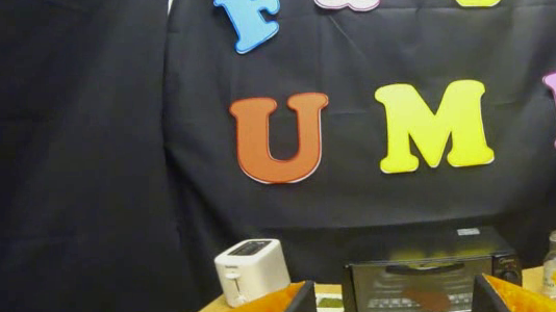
- distance from camera to point (x=491, y=186)?
- about 771 mm
- Locate a white toaster with one point.
- (x=252, y=269)
- How far away does the electric oven near (x=428, y=278) sit from the point where this was shot?
- about 508 mm
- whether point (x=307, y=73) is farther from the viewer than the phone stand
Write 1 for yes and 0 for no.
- not in the image
